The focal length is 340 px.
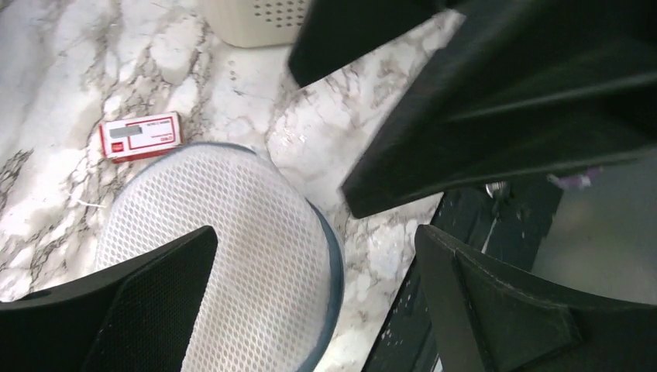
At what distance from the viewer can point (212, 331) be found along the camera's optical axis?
184mm

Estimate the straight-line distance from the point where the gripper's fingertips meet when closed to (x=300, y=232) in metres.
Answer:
0.043

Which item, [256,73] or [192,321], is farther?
[256,73]

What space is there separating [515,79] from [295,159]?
0.949 ft

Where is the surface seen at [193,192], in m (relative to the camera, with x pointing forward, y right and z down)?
(0.200, -0.083, 0.001)

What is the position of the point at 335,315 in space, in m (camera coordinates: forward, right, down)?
(0.187, 0.002, 0.070)

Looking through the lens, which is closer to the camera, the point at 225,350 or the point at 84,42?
the point at 225,350

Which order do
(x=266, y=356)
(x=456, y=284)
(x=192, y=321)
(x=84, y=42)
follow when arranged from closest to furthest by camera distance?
(x=456, y=284)
(x=192, y=321)
(x=266, y=356)
(x=84, y=42)

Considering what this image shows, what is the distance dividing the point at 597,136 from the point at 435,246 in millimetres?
57

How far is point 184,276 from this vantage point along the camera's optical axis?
111mm

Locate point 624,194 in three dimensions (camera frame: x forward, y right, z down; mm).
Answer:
(406, 357, 6)

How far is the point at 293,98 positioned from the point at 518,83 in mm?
313

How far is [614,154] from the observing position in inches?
3.27

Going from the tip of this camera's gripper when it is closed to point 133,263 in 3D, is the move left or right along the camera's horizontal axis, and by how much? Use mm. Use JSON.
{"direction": "left", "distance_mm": 51}

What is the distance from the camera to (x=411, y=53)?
1.320ft

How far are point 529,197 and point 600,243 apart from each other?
10.3 centimetres

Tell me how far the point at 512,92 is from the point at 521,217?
0.350 metres

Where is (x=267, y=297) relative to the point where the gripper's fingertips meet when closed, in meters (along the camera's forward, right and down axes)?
(0.038, -0.028, 0.042)

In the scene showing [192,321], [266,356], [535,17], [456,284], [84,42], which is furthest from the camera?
[84,42]

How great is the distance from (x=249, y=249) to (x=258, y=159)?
0.053 metres

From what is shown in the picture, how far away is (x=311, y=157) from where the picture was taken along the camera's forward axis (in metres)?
0.356

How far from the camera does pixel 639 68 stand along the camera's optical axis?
0.228ft

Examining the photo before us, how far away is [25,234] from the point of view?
0.299m

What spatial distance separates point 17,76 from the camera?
326mm

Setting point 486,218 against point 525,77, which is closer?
point 525,77

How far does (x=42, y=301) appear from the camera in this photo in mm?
66

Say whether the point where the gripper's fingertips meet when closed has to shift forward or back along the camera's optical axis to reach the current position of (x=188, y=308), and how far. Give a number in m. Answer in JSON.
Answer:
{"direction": "back", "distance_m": 0.035}
